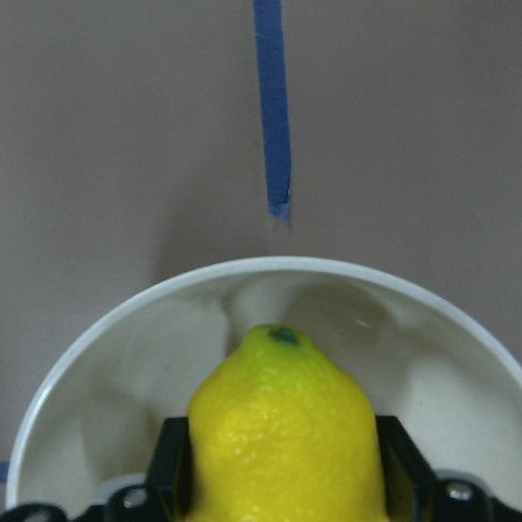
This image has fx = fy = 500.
Going by the picture from the wrist, should the gripper shift up or shift down to point at the lemon?
(1) up
(2) down
1
